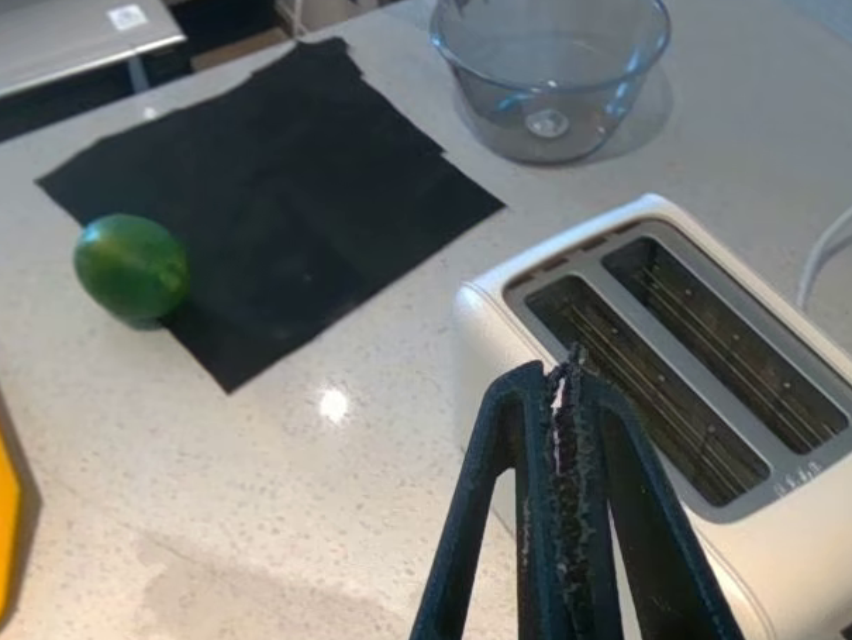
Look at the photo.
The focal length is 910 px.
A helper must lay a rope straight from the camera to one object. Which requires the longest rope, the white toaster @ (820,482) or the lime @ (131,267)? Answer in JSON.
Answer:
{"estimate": "the lime"}
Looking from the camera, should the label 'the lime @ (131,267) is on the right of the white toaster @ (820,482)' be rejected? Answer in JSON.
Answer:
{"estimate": "yes"}
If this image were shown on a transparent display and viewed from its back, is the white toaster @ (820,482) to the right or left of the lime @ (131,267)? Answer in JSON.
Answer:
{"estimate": "left"}
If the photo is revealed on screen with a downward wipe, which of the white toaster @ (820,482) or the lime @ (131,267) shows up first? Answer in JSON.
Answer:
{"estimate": "the lime"}
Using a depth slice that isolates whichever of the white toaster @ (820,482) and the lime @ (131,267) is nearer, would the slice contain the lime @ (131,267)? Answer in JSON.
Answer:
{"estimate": "no"}
